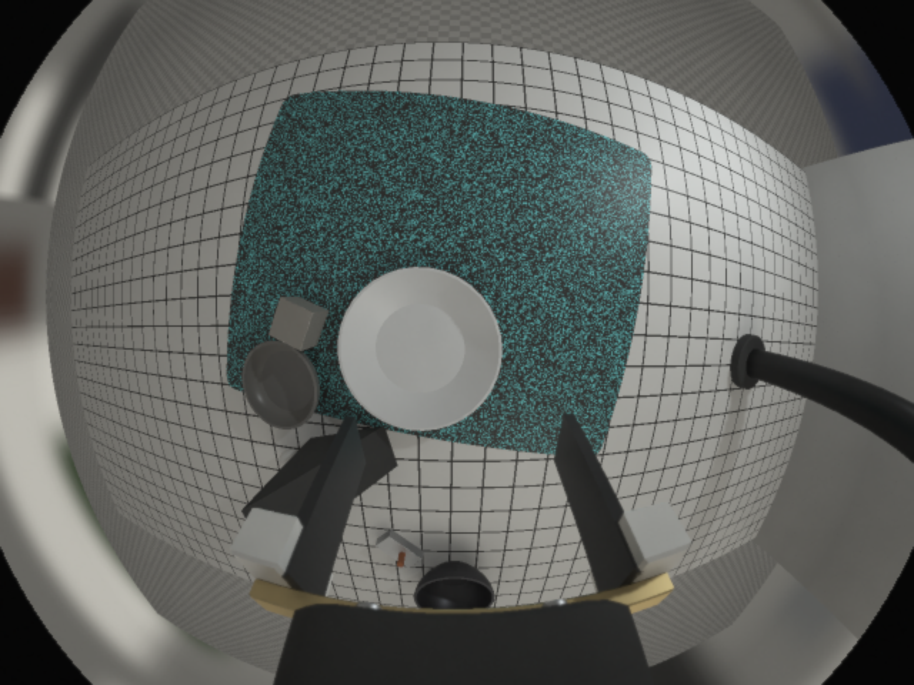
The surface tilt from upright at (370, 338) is 67 degrees.
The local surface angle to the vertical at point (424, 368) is 90 degrees.
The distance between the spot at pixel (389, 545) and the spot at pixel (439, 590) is 127 millimeters.
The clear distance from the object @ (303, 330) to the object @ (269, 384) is 5 millimeters.
